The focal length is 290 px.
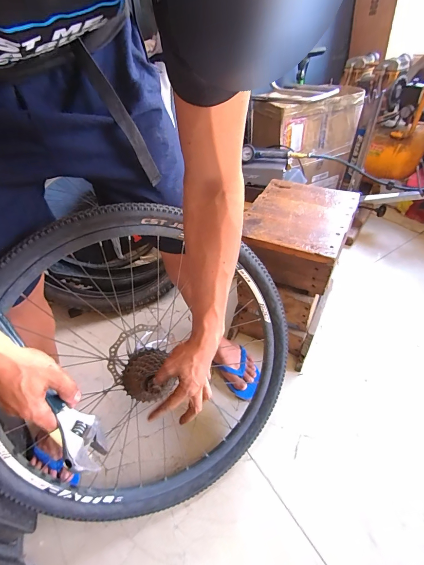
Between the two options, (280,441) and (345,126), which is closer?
(280,441)

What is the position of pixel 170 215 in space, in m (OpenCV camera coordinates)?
(-0.077, -0.122, 0.527)

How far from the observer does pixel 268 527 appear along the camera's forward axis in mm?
603

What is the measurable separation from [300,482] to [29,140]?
0.851 metres

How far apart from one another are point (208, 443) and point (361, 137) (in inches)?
46.94

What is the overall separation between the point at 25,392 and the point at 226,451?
48.0 centimetres

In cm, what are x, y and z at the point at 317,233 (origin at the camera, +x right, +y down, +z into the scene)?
(24.7, -11.5, 67.2)

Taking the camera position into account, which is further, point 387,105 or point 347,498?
point 387,105

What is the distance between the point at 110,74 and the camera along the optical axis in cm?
42.6

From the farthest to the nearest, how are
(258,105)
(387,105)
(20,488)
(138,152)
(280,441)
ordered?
(387,105) > (258,105) > (280,441) > (20,488) > (138,152)

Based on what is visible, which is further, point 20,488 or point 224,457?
point 224,457

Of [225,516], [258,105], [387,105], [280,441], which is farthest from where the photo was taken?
[387,105]

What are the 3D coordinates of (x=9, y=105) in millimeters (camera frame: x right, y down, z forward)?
(-287, -251, 406)

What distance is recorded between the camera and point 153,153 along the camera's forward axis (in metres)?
0.483

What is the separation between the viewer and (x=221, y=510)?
632 millimetres

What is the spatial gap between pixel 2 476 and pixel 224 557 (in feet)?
1.468

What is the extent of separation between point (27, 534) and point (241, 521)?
0.460 metres

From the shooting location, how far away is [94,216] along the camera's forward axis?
0.487 meters

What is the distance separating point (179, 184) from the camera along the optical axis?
551mm

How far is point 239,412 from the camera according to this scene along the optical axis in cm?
79.2

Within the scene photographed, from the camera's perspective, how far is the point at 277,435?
73.5 centimetres

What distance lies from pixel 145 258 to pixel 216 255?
3.152 feet

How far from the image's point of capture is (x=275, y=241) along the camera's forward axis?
0.660 m
